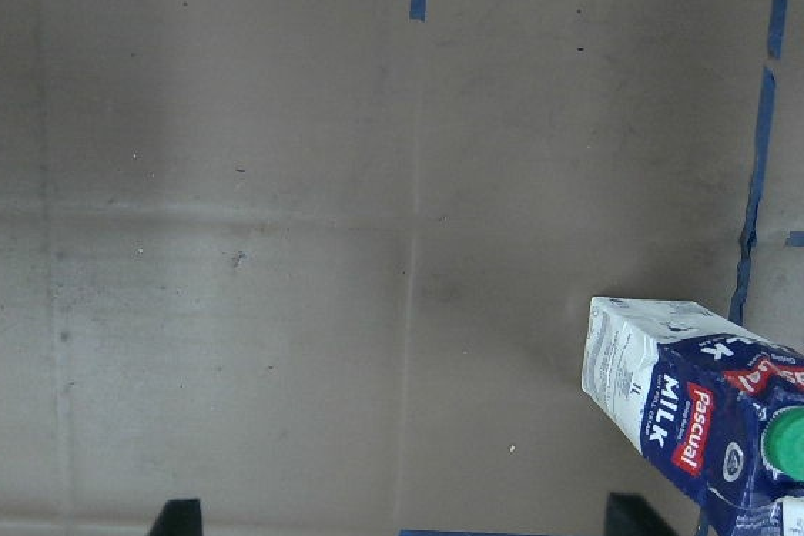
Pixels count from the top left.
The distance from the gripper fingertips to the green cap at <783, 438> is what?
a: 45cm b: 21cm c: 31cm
b
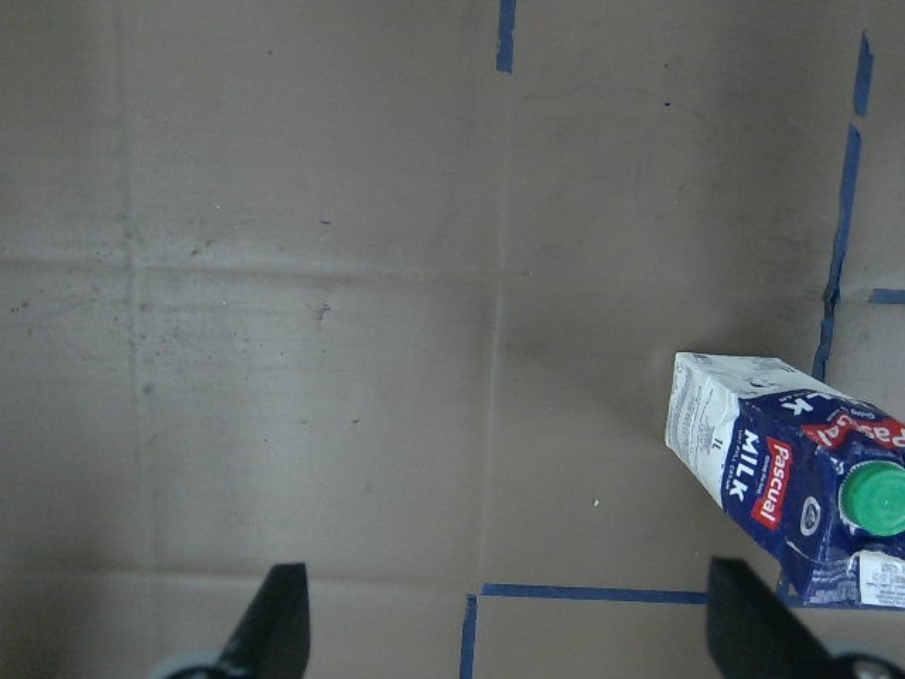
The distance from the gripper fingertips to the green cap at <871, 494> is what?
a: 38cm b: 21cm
b
